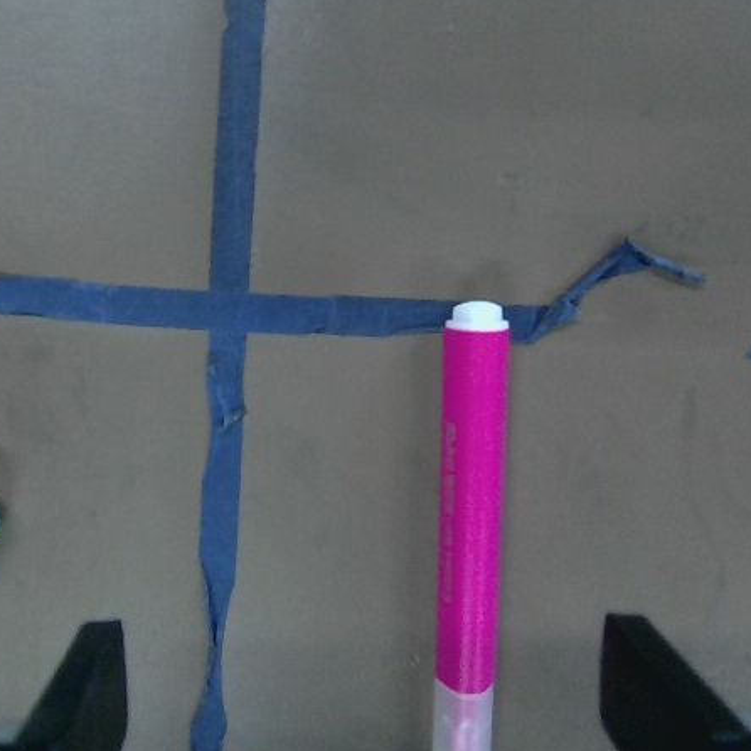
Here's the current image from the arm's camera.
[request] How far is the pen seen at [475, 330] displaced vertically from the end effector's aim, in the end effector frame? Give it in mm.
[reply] up 62
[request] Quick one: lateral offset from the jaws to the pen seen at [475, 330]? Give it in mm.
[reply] right 30
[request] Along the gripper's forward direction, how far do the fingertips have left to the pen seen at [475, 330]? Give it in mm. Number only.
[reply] 34
